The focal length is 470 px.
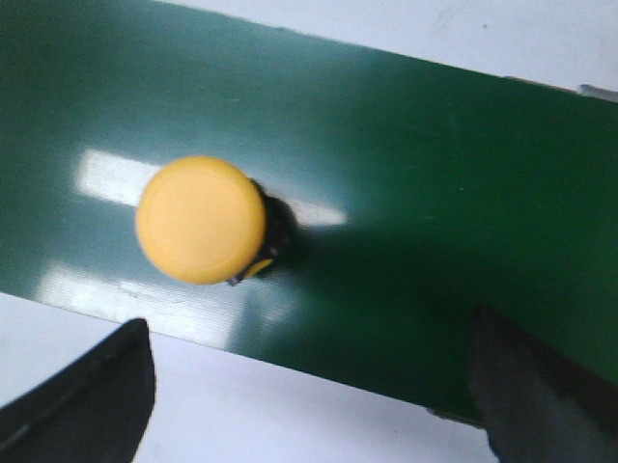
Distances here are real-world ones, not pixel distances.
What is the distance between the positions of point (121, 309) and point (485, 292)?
16.0cm

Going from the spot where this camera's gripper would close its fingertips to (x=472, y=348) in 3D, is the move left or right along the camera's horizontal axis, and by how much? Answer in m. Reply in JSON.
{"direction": "right", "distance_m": 0.037}

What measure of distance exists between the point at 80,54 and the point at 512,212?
0.673 feet

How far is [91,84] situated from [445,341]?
194mm

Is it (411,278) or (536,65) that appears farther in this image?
(536,65)

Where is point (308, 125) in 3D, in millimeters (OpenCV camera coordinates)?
(1, -42, 213)

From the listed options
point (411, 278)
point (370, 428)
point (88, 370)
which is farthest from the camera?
point (370, 428)

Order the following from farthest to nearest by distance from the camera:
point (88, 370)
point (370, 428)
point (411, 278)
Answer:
point (370, 428) > point (411, 278) > point (88, 370)

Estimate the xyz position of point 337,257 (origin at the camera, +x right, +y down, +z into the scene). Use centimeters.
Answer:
(1.4, 1.6, 21.0)

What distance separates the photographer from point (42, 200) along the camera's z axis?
0.706 ft

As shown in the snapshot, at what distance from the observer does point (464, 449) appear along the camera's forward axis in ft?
0.888

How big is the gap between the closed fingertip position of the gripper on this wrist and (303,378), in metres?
0.169

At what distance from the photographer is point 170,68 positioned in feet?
0.708

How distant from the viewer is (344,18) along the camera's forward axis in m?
0.287

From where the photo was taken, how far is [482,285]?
207 mm

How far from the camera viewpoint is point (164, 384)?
27.8 cm

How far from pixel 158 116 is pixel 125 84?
0.070 ft

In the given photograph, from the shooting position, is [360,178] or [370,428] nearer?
[360,178]

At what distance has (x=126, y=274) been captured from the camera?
21.2cm

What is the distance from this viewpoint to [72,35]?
0.715ft

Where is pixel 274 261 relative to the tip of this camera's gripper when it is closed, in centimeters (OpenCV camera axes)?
(-1.7, -1.4, 9.4)

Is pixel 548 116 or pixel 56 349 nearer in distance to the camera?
pixel 548 116

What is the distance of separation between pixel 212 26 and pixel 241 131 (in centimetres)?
5.0

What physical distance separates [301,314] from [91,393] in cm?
12.9

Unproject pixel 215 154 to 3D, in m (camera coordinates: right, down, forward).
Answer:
(-0.040, -0.029, 0.213)

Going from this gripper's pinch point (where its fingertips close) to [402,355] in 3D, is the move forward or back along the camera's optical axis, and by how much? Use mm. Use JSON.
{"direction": "forward", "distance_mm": 90}

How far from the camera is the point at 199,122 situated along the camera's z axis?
21.4cm
